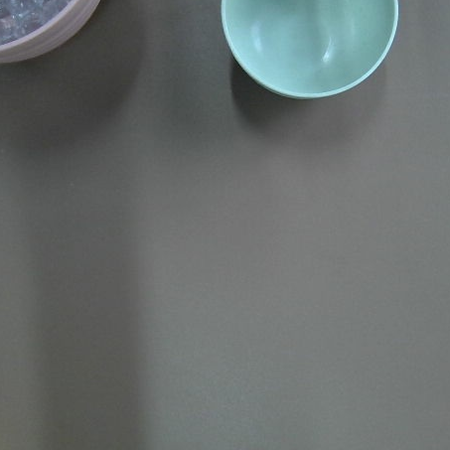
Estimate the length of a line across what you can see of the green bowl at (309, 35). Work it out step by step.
Actual size: about 12.9 cm
Edge pixels: (225, 35), (393, 35)
Apparent size = 393 - 225 = 168 px
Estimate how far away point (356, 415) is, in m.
0.40
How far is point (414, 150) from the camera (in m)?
0.41
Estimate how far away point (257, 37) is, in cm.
39.6
